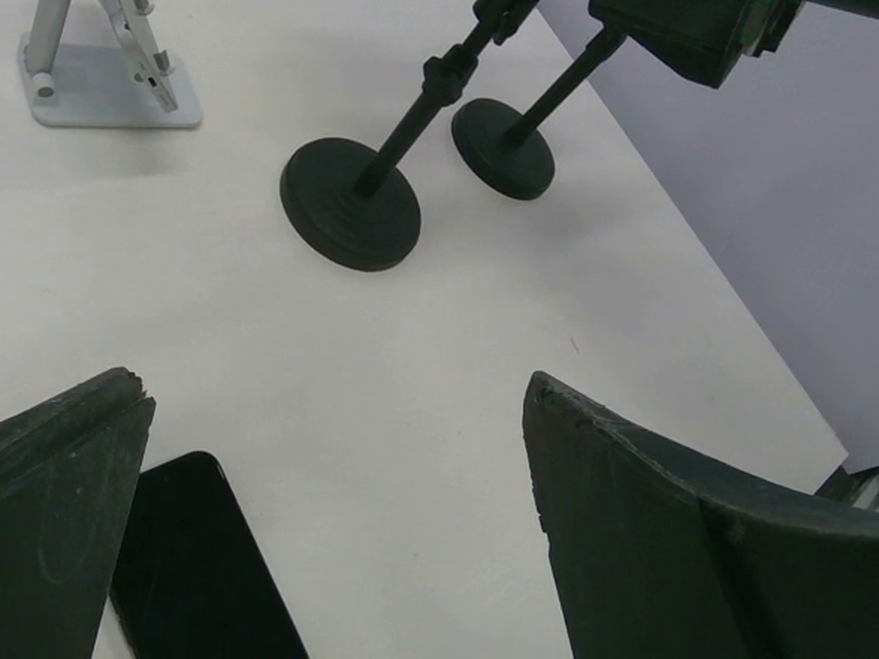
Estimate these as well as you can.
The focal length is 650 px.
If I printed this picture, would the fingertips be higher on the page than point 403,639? yes
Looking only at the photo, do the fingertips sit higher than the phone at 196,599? yes
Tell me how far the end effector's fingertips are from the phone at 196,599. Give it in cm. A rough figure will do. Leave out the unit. 21
